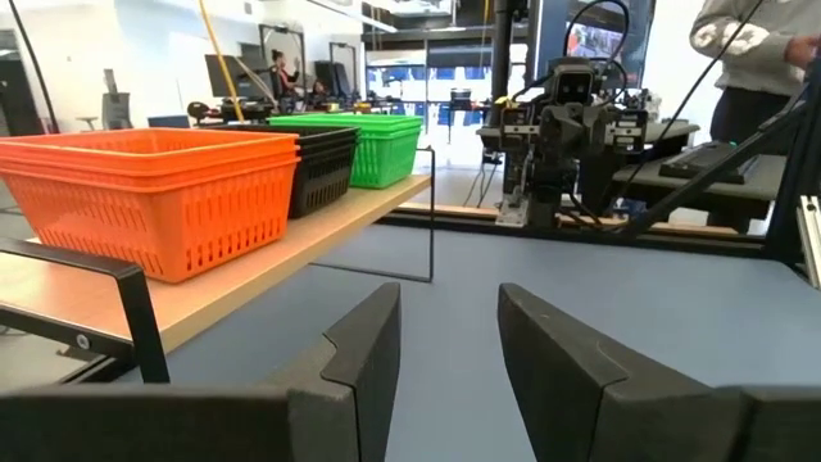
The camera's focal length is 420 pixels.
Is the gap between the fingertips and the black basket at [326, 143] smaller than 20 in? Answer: Yes
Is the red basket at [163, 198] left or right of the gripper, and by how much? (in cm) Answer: I'd say 13.2 cm left.
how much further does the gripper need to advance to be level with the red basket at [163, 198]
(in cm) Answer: 9.8 cm.
